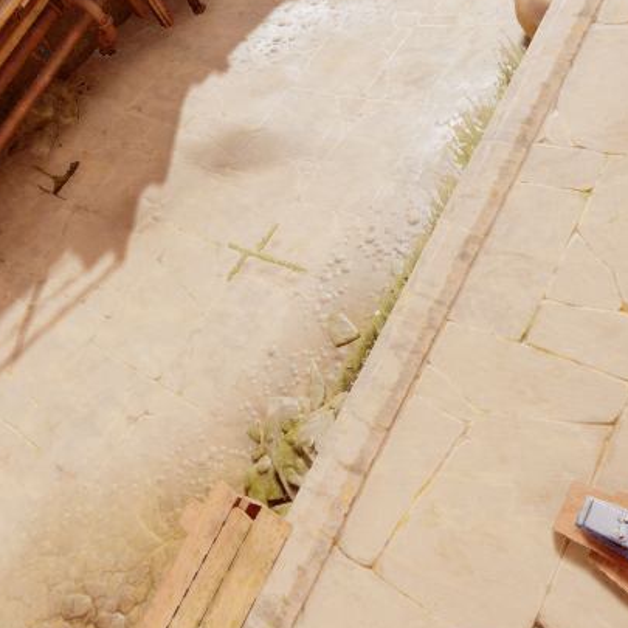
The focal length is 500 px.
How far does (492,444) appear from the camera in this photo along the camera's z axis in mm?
2955

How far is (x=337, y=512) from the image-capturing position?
3054mm

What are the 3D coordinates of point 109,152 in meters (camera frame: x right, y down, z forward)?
(-2.85, -2.23, 6.68)

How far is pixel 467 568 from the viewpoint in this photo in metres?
2.74

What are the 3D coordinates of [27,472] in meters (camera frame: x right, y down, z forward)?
(-2.79, 1.54, 4.56)

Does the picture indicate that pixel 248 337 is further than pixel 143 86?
No

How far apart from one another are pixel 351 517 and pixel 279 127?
4.89 m

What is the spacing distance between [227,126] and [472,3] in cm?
349

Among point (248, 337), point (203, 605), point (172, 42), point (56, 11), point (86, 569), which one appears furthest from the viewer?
point (172, 42)

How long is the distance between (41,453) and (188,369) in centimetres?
166

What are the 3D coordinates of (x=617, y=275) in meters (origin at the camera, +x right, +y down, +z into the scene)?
(1.78, -0.23, 3.11)

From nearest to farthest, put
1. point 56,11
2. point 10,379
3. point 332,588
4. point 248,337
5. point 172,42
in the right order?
point 332,588, point 248,337, point 10,379, point 56,11, point 172,42

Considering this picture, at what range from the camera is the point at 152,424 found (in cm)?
455

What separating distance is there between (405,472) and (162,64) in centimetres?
705

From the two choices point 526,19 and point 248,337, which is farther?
point 526,19

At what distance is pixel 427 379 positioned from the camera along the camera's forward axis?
3.23 meters

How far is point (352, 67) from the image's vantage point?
6578mm

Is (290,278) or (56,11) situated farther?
(56,11)

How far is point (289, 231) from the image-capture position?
212 inches

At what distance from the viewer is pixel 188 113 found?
22.4ft

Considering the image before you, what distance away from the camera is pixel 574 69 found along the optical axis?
12.5 ft

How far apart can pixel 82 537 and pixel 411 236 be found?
3.96 meters

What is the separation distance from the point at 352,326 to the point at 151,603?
2.62 m
